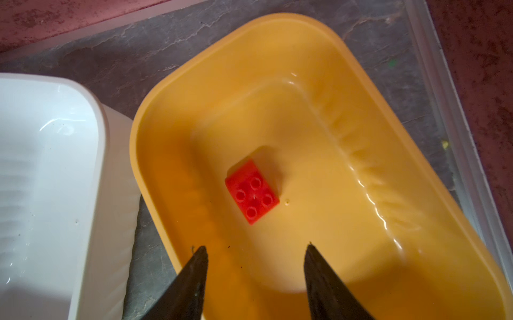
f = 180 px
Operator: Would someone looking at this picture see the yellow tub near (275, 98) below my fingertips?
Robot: No.
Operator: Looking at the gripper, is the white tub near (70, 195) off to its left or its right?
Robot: Left.
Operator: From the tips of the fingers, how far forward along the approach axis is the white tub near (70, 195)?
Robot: 9.8 cm.
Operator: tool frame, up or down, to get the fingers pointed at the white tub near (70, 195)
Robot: Down.
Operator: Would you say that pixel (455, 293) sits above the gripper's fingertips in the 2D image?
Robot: No.
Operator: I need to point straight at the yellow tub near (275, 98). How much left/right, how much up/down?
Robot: Right: 2.4 cm and up: 5.4 cm.
